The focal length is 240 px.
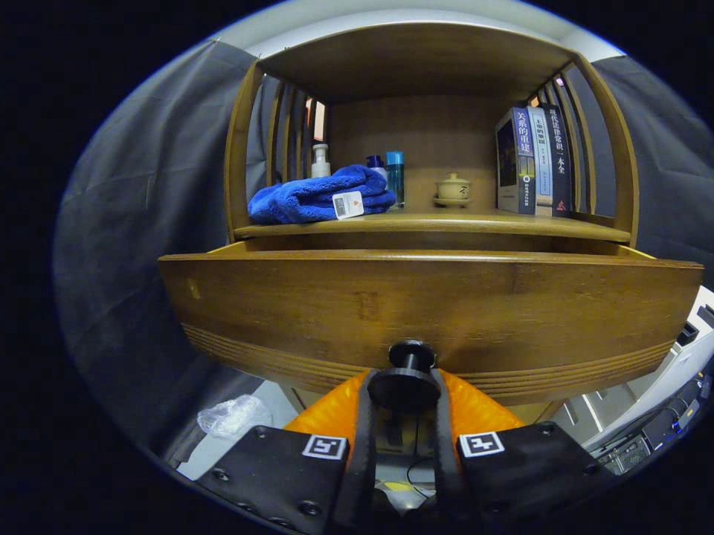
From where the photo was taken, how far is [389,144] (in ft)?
1.83

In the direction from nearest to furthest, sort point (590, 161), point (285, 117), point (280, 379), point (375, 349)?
point (375, 349) < point (280, 379) < point (590, 161) < point (285, 117)

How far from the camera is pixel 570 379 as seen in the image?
0.341 ft

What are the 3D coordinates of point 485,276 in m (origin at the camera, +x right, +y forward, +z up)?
(0.062, 0.107, -0.004)

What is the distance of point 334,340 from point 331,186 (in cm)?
21.5

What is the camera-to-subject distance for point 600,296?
0.09 metres

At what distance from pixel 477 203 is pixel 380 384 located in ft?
1.91

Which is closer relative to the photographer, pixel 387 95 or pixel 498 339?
pixel 498 339

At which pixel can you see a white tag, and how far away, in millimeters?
(349,203), 309 millimeters

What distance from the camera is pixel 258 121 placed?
944 mm

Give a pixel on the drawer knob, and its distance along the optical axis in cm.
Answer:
(406, 378), 9.9 cm

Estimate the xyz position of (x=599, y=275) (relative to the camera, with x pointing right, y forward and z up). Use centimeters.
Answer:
(13.1, 8.3, -0.3)

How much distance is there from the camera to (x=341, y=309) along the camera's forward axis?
14.0cm

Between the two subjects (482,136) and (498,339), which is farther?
(482,136)

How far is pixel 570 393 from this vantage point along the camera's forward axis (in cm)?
10.5

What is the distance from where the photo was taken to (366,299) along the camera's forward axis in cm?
13.2

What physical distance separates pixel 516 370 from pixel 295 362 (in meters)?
0.16

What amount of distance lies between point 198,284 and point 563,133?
59.8 cm

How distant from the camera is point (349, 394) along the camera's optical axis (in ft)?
0.35

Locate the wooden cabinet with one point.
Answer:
(610,141)
